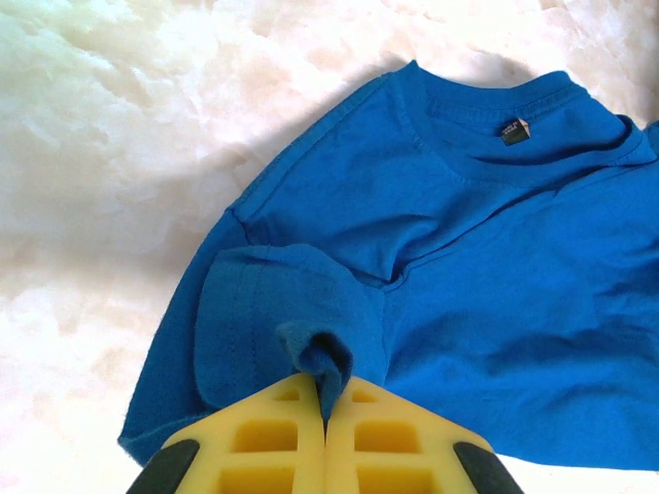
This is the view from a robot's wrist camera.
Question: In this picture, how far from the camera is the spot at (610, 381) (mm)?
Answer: roughly 283 millimeters

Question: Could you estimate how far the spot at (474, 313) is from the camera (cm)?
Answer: roughly 26.6 centimeters

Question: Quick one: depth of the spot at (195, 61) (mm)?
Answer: roughly 219 millimeters

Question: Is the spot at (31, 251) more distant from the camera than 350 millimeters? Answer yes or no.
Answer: no

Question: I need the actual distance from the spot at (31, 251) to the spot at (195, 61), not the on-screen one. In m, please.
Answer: roughly 0.127 meters

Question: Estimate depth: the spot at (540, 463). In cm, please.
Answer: roughly 26.8 centimeters

